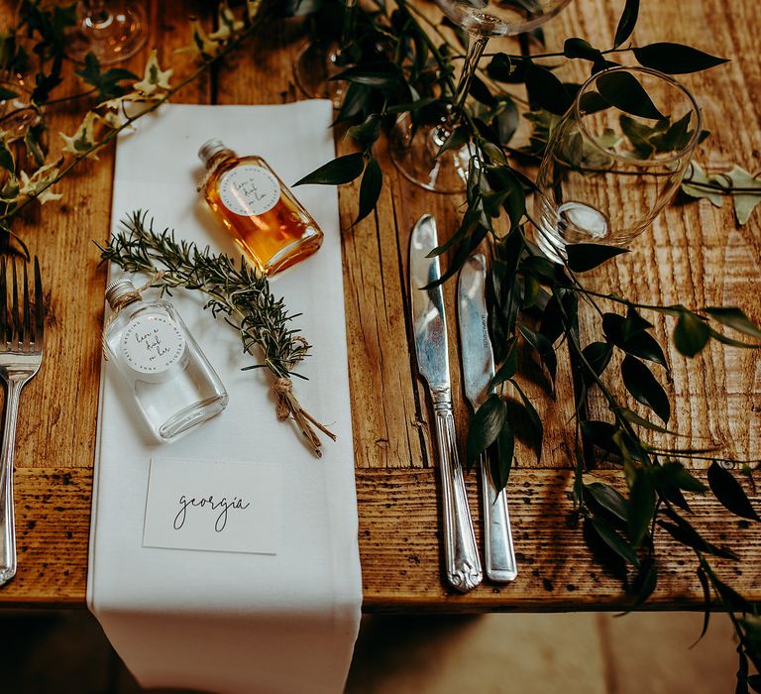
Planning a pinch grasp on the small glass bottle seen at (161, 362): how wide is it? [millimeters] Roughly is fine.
46 mm
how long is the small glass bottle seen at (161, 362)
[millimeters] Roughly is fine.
99 mm
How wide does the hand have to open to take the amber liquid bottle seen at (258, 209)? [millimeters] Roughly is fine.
46 mm
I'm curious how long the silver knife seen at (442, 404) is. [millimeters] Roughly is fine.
226 mm
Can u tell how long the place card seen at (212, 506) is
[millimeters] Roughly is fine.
77 mm
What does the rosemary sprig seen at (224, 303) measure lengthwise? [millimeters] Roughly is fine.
188 mm
